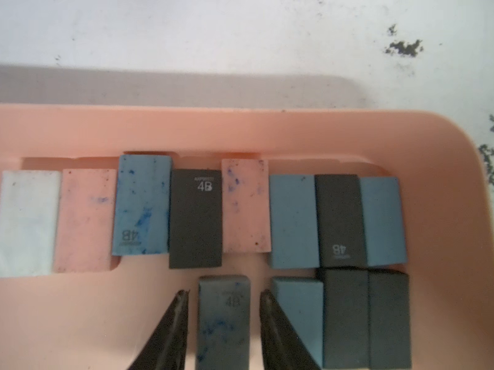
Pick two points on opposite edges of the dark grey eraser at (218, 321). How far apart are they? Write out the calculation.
Physical size: about 2.2 cm
Opposite edges: (198, 321), (249, 323)
Apparent size = sqrt((249 - 198)^2 + (323 - 321)^2) = 51 px
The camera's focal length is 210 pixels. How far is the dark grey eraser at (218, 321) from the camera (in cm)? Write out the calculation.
Distance from the camera = focal length * physical size / apparent size = 210 * 2.2 / 51 = 9.1 cm
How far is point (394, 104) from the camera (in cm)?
13.5
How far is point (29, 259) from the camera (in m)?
0.091
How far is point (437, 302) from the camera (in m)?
0.101
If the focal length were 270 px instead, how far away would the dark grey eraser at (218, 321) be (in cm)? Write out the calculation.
Distance from the camera = focal length * physical size / apparent size = 270 * 2.2 / 51 = 11.6 cm
